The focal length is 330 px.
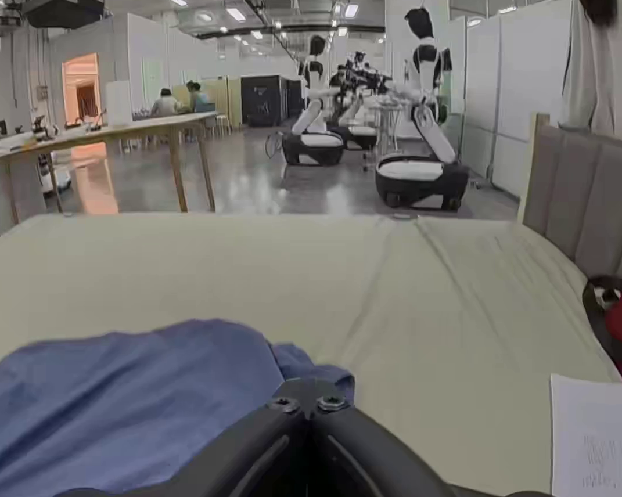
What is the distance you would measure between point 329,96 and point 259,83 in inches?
167.02

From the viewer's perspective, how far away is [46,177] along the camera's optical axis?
292.0cm

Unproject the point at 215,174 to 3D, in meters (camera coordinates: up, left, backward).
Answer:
(0.883, 1.145, -3.766)

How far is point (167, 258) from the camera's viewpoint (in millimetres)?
786

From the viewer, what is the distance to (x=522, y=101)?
2.285 metres

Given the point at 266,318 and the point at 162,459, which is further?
the point at 266,318

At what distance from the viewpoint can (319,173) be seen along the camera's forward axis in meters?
3.585

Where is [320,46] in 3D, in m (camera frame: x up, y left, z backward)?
(2.320, -0.109, -3.335)

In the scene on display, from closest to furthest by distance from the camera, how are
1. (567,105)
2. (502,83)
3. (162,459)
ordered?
(162,459)
(567,105)
(502,83)

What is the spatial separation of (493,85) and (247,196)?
2.666 meters

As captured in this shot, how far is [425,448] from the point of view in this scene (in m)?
0.330

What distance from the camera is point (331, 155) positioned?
3.728 m

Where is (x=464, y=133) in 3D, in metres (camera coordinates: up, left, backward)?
(1.353, -1.827, -3.485)

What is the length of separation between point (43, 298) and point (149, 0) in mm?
8398

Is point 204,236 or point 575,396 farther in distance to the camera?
point 204,236

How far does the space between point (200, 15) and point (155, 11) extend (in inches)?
44.65

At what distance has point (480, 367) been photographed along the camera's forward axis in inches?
17.27

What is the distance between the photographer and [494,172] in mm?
2900

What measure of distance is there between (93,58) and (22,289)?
24.916 feet

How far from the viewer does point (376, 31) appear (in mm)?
6610

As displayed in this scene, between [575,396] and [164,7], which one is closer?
[575,396]

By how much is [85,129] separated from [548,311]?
265.2 centimetres

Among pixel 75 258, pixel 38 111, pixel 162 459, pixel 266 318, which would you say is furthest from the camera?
pixel 38 111
